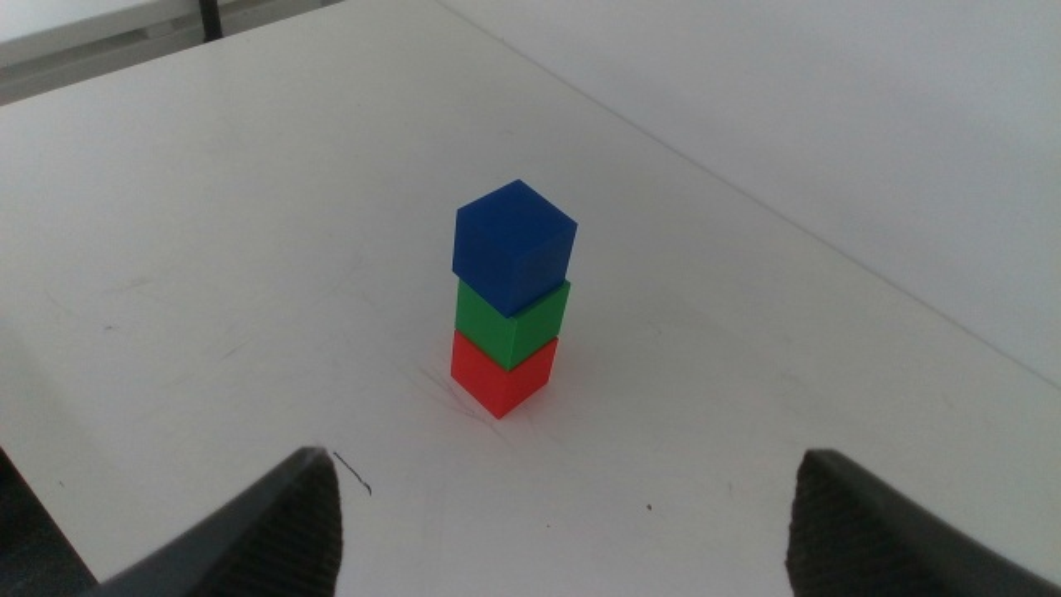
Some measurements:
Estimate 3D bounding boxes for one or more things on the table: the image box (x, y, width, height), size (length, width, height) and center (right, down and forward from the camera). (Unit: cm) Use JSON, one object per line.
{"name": "red cube", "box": [451, 330, 108, 88], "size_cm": [6.8, 3.3, 4.5], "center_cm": [-2.0, 5.5, 50.3]}

